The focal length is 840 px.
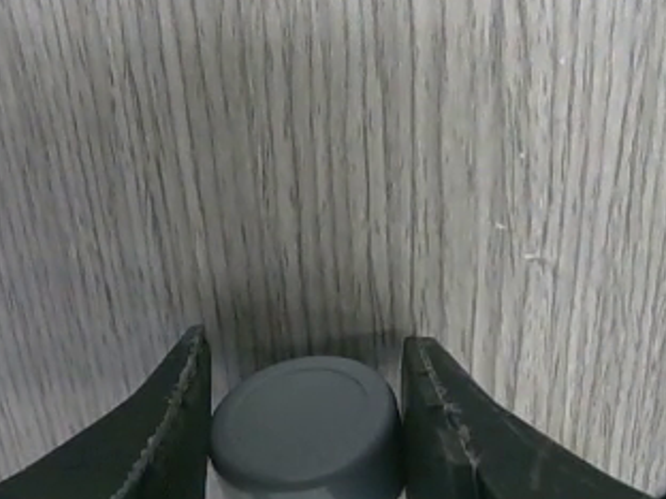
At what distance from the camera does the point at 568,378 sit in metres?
0.161

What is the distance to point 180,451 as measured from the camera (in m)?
0.102

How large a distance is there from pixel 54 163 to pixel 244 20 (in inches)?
1.53

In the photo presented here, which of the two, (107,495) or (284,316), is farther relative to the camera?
(284,316)

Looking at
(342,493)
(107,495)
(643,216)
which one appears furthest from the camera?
(643,216)

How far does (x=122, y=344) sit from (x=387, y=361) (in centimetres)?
4.9

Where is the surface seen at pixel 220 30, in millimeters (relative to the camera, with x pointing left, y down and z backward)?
(17, -33, -127)

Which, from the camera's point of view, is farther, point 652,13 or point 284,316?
point 284,316

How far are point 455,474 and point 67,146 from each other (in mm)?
83

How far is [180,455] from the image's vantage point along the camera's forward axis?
0.102 metres

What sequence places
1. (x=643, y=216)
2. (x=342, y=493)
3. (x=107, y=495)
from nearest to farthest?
(x=107, y=495), (x=342, y=493), (x=643, y=216)

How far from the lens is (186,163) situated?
137mm

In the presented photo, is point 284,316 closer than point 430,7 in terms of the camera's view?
No

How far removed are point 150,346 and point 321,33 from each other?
0.064 metres

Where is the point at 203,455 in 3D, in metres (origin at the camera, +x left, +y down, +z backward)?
(0.019, 0.030, -0.122)

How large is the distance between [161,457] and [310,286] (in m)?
0.062

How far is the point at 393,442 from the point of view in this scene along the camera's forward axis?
5.08 inches

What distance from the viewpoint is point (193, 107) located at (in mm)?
133

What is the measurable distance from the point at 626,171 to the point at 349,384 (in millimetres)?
59

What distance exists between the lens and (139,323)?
15.0 cm

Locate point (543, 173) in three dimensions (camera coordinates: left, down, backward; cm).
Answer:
(-3.5, -1.3, -14.1)

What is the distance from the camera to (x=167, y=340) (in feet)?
0.499

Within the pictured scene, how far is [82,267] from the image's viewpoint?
144 millimetres
